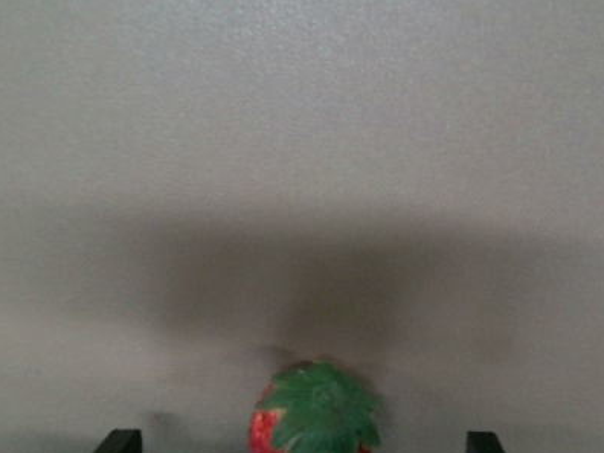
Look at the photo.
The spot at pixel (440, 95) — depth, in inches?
I'd say 5.6 in.
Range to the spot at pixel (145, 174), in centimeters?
Estimated at 14.9 cm.
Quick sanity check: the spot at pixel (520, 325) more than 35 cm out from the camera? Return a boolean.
false
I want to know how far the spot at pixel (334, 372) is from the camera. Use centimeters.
Around 15.1 cm.
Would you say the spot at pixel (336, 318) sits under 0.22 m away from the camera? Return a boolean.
true
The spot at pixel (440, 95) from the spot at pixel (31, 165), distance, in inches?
~4.0 in
